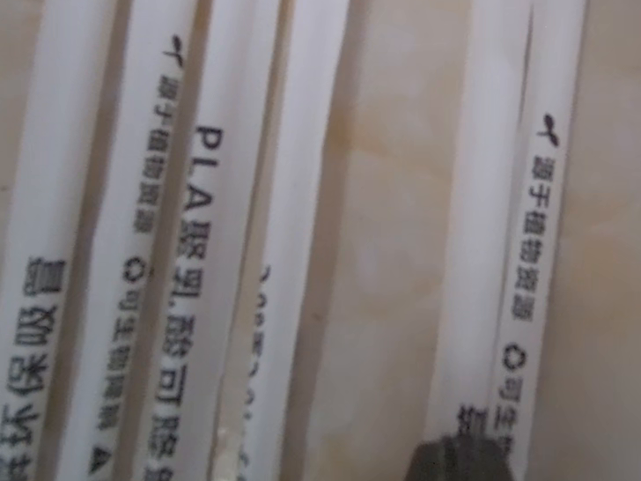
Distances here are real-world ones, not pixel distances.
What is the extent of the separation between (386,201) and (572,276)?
36mm

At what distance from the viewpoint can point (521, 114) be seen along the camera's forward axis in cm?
10.3

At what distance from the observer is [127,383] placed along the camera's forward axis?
11.8 centimetres

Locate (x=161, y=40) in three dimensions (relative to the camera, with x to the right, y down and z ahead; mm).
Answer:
(-28, -35, 113)

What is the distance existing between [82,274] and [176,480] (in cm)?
3.8

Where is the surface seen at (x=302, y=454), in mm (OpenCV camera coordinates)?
(-2, 34, 114)

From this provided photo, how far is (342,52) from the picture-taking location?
0.111 m

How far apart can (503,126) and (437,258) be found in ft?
0.084

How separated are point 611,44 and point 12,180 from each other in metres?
0.115

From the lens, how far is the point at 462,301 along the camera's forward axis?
0.106 m

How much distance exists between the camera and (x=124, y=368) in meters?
0.117

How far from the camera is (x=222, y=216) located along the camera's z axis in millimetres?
114

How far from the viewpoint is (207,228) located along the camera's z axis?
0.114m

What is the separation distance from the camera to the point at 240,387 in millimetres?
114

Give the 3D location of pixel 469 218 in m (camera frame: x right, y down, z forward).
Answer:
(0.027, -0.004, 0.105)

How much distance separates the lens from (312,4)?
11.0 centimetres

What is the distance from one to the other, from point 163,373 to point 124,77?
5.0cm
